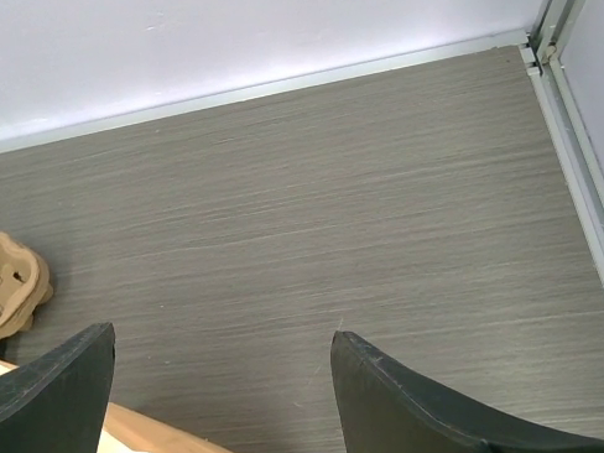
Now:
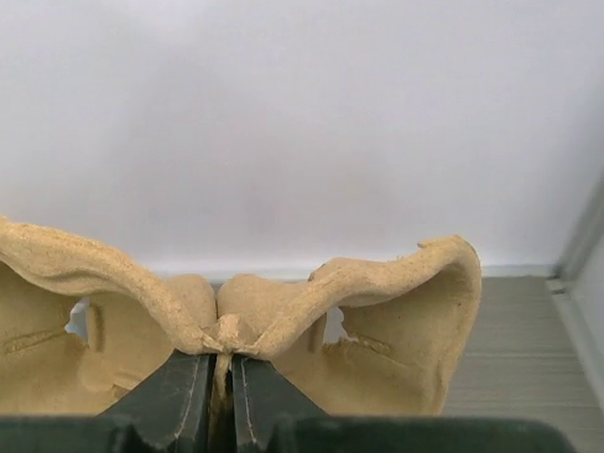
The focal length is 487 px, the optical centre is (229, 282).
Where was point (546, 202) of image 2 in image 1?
out of view
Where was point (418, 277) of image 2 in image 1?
moved
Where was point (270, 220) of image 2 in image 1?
[135, 41]
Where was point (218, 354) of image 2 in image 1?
moved
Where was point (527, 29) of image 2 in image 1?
out of view
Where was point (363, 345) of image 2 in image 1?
moved
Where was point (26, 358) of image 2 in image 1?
out of view
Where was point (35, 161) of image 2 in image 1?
out of view
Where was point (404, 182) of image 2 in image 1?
out of view
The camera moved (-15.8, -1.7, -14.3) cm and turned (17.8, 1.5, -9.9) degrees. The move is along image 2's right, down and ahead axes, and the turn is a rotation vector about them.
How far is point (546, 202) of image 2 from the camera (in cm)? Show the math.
Match in image 1: out of view, so can't triangulate
Estimated depth ≈ 69.3 cm
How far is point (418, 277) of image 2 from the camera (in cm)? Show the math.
Match in image 1: it moved, so can't triangulate
Estimated depth ≈ 13.0 cm
